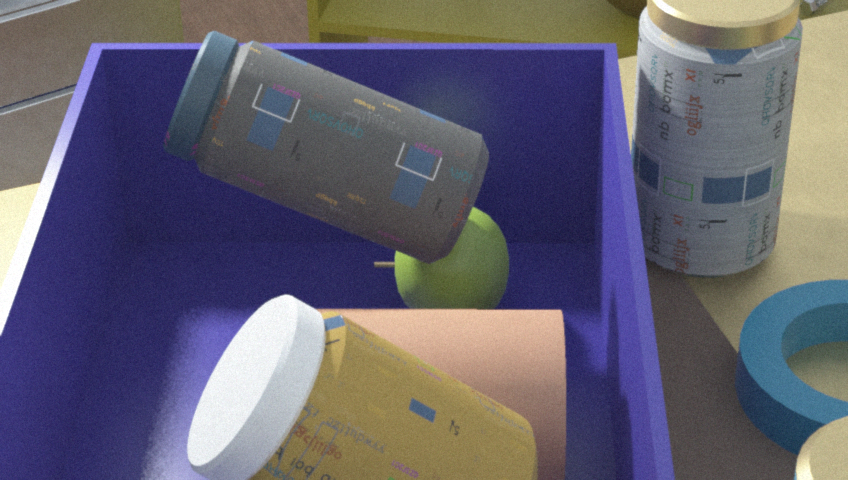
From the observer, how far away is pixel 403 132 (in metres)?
0.781

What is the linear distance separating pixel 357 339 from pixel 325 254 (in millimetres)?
317

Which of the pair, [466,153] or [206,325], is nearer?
[466,153]

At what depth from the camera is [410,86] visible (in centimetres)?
87.5

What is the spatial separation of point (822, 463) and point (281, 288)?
0.349 m

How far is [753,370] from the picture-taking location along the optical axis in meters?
0.808

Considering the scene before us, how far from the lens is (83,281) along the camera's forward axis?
0.828 meters

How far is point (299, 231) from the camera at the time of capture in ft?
3.046

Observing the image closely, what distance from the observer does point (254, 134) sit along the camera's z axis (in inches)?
30.31

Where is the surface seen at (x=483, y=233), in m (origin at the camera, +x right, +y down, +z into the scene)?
(0.029, -0.003, 0.841)

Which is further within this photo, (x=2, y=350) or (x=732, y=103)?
(x=732, y=103)

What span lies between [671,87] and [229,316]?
24.7 cm

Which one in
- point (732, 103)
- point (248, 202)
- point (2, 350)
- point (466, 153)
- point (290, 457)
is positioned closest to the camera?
point (290, 457)

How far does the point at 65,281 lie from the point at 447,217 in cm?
17.5

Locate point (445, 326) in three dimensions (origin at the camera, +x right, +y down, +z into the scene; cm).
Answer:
(0.9, 3.6, 72.9)

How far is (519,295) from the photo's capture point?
89.2 centimetres

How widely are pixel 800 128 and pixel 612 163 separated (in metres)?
0.256

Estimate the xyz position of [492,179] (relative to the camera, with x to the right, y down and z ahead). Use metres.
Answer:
(0.035, -0.031, 0.906)

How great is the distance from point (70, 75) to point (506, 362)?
136.1 centimetres

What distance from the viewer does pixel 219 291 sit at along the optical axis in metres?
0.898

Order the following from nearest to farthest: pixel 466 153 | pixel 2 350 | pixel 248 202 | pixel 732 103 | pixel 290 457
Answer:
pixel 290 457 → pixel 2 350 → pixel 466 153 → pixel 732 103 → pixel 248 202

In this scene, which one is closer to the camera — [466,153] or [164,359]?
[466,153]

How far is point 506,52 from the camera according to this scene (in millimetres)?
863
